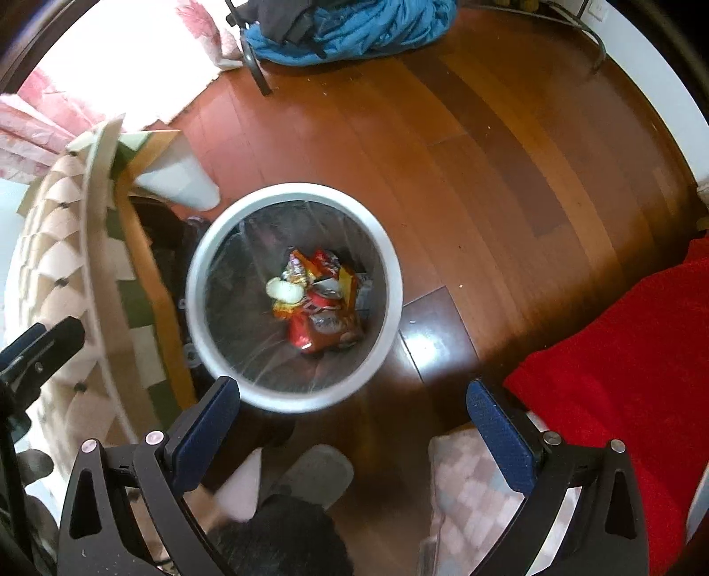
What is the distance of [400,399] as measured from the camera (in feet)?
1.682

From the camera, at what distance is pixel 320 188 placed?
0.277 metres

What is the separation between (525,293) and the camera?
484 mm

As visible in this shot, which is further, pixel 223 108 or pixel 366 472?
pixel 223 108

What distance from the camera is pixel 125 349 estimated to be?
22.4 cm

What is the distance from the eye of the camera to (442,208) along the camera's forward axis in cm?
51.7

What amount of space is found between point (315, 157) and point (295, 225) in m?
0.311

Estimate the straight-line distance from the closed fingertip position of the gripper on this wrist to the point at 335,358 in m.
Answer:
0.297

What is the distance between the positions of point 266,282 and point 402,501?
557 mm

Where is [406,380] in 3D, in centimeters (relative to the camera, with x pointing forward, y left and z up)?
(51.3, -10.8, -15.7)

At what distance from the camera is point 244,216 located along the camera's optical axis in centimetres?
29.7

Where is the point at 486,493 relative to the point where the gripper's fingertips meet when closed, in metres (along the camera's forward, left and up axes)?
(0.054, -0.123, -0.142)

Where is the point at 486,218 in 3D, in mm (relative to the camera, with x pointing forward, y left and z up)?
(502, -282, 171)

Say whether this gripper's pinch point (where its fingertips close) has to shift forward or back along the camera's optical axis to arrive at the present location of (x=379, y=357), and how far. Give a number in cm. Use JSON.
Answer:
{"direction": "forward", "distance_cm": 12.8}

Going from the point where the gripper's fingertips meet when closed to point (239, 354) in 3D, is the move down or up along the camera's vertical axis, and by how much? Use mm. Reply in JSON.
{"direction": "down", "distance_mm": 32}

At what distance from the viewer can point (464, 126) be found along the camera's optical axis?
51.4 centimetres

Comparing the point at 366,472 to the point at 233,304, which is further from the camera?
the point at 366,472

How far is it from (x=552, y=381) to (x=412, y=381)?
27.6 cm

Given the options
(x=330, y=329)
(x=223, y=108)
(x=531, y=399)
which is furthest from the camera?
(x=223, y=108)

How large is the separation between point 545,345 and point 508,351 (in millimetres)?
94

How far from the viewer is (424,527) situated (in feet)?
1.588

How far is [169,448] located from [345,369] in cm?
25.6

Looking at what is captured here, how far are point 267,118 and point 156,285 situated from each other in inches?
21.23

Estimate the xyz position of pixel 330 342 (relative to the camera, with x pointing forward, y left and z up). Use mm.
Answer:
(428, 33, -67)

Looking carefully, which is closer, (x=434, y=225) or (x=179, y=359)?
(x=179, y=359)

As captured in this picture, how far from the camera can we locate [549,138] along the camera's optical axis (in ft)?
1.565

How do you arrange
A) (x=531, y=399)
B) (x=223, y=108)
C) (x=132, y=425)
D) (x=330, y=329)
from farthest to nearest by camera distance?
(x=223, y=108) → (x=330, y=329) → (x=531, y=399) → (x=132, y=425)
